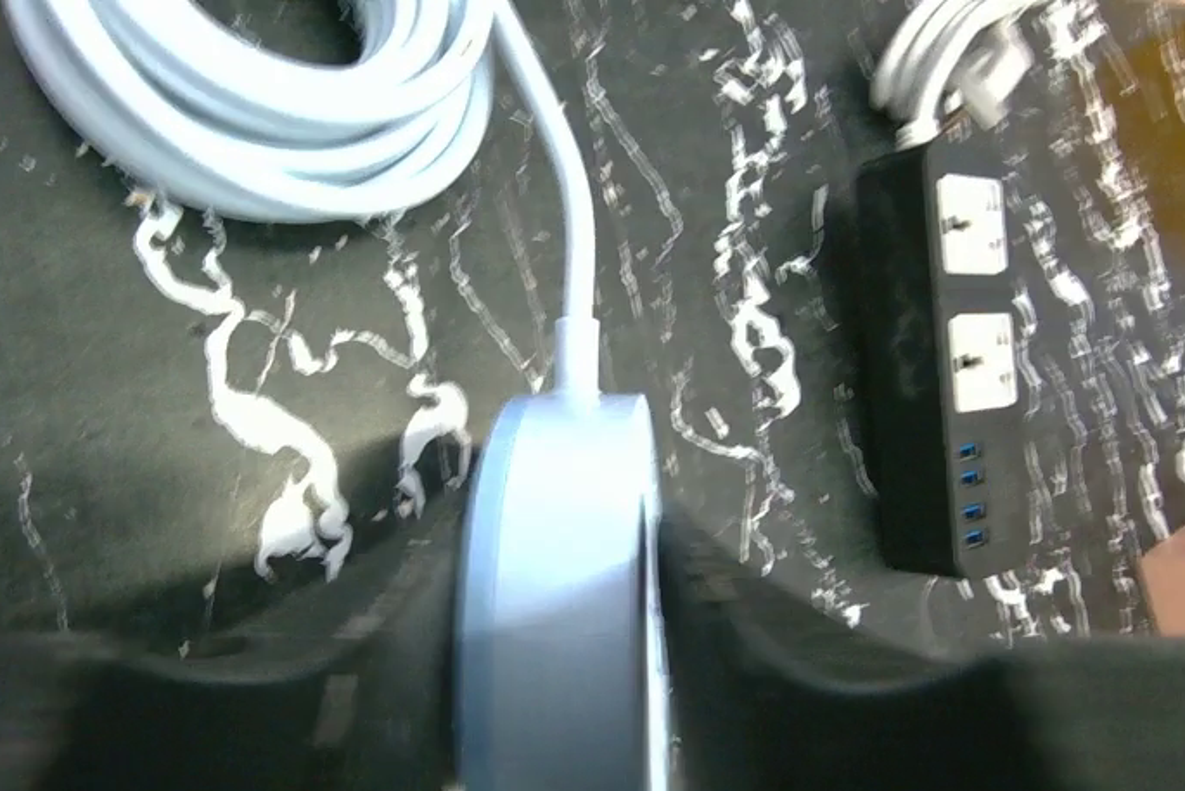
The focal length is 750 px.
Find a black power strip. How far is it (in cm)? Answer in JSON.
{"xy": [945, 411], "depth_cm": 25.9}
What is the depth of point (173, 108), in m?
0.158
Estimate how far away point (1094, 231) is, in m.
0.402
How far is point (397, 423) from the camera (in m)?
0.203
